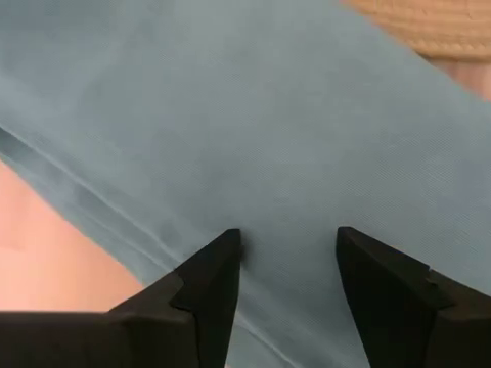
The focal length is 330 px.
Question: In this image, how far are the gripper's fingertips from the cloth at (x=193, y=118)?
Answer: about 5.6 cm

